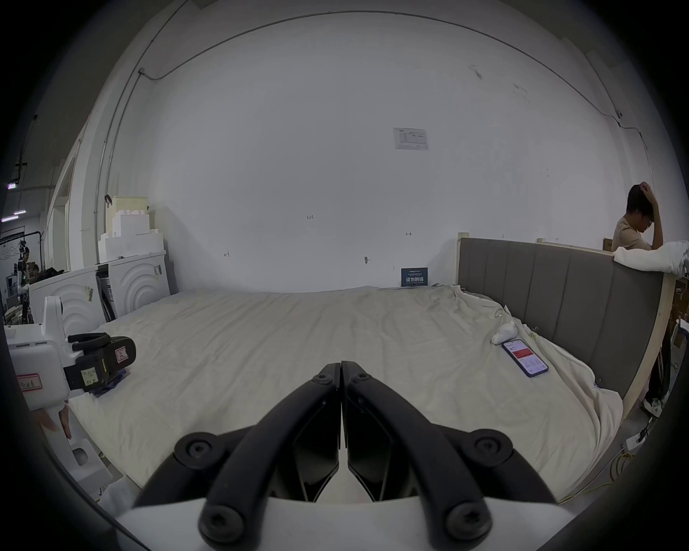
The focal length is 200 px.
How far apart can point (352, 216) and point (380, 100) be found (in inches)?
34.36

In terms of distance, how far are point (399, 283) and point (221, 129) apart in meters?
1.78

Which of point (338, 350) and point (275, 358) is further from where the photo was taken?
point (338, 350)

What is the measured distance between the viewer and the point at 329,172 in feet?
3.84

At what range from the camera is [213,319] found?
79.0cm

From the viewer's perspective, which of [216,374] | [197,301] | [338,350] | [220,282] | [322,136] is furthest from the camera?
[220,282]

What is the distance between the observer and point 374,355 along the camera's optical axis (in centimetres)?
53.9

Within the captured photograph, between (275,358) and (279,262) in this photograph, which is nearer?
(275,358)

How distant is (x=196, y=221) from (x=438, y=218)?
68.83 inches

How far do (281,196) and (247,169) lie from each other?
1.128 feet

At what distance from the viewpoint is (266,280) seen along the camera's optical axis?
1.33 m

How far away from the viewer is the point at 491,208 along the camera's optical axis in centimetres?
113.4

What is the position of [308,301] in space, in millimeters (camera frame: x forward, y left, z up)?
(1043, 186, -131)

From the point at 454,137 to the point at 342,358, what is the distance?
1.50 meters

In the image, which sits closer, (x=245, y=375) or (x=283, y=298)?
(x=245, y=375)

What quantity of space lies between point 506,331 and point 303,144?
4.756 ft

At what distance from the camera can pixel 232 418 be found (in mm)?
311

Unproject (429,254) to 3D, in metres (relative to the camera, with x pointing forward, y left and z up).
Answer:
(1.231, -0.545, 0.135)

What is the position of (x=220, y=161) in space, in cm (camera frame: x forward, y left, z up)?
(117.7, 92.6, 85.4)

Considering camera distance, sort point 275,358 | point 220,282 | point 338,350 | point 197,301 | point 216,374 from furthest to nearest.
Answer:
point 220,282 > point 197,301 > point 338,350 > point 275,358 > point 216,374

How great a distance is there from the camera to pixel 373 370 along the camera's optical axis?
0.48 metres

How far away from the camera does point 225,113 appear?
1.09m

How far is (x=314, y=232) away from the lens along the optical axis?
1250 mm
